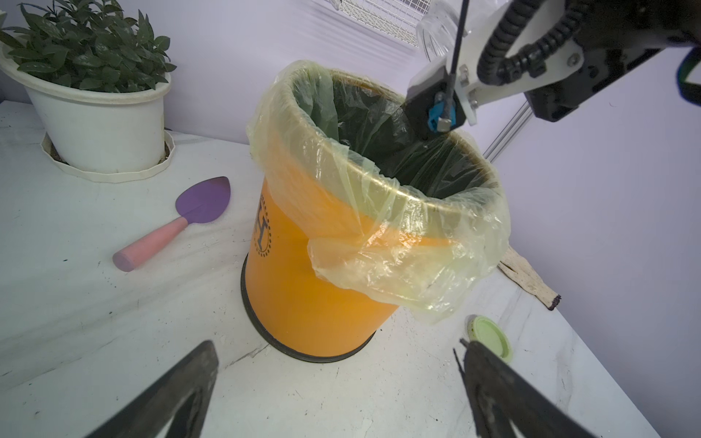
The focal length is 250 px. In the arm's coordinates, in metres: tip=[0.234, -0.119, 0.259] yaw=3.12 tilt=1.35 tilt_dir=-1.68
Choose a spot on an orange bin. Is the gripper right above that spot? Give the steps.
Orange bin: at (303, 277)
Going straight down, the gripper lands: below the image
Error right in the image ~ -0.003 m
Error up in the image ~ 0.101 m
Image right, in the arm's axes = (cos(yaw), sin(yaw)) = (cos(3.12), sin(3.12)) = (-1.000, 0.022)
Image up, in the arm's axes = (-sin(yaw), cos(yaw)) = (-0.022, -1.000)
Move = error right * image right + error up * image up = -0.003 * (-1.000, 0.022) + 0.101 * (-0.022, -1.000) = (0.001, -0.101) m
Target = tip + move = (0.234, -0.119) + (0.001, -0.101) = (0.235, -0.220) m
Distance to move = sqrt(0.001**2 + (-0.101)**2) = 0.101 m
Lined up (within 0.02 m)? 0.101 >= 0.02, so no
